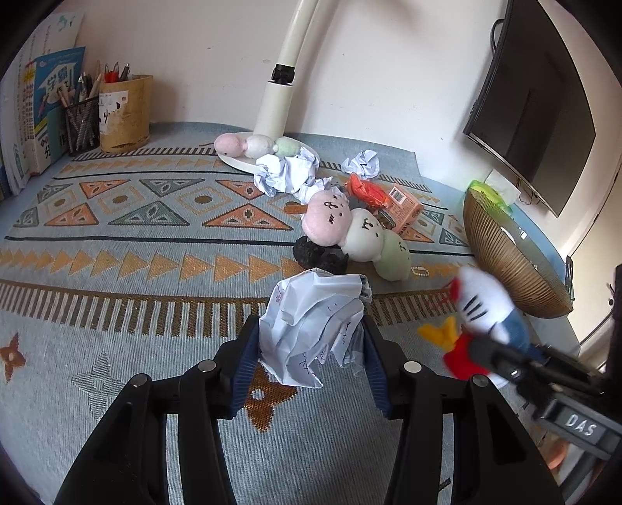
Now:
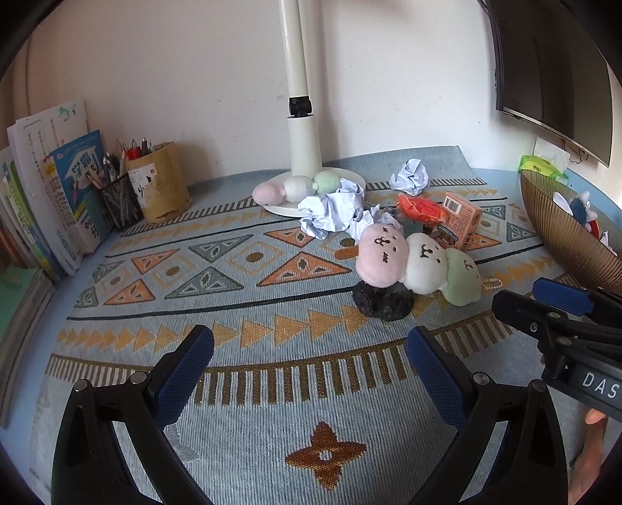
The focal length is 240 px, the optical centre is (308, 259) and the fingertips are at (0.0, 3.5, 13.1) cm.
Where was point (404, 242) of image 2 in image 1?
[349, 212]
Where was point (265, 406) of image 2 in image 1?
[200, 339]
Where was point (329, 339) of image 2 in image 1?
[265, 283]
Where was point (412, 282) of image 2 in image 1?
[350, 248]
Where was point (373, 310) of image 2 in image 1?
[311, 263]
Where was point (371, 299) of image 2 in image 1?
[311, 254]
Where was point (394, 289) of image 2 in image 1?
[332, 251]
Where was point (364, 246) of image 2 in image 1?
[313, 206]
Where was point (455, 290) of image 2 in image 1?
[386, 266]
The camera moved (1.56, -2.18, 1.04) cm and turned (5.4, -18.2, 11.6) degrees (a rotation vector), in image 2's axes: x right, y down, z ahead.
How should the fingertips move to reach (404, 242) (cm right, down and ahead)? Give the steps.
Match in image 1: (349, 212)
Lens distortion: small
Without the rotation = (349, 212) rotated by (-5.4, 18.2, -11.6) degrees = (424, 215)
Disparity in y = 215 - 242 = -27 px
Pixels from centre = 215 - 259 = -44 px
Depth = (focal length * move down - pixels from centre * move ahead) / disparity = (240 * (-2.18) - (-44) * 1.04) / (-27) = (-523.2 - (-45.76)) / (-27) = -477.44 / (-27) = 17.7 cm
Right of the camera ~ 7.5 cm
Down from the camera ~ -1.3 cm
From the fingertips = (right, down, depth) - fingertips = (7.5, -1.3, 17.7) - (0.0, 3.5, 13.1) = (7.5, -4.8, 4.6) cm
Is that point where the fingertips would close? no
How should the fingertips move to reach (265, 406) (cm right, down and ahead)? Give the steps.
Match in image 1: (200, 339)
Lens distortion: too large to triangulate
Estimated depth ~ 12.8 cm
Right of the camera ~ -2.7 cm
Down from the camera ~ 9.2 cm
From the fingertips = (right, down, depth) - fingertips = (-2.7, 9.2, 12.8) - (0.0, 3.5, 13.1) = (-2.7, 5.7, -0.3) cm
Is that point where the fingertips would close? no
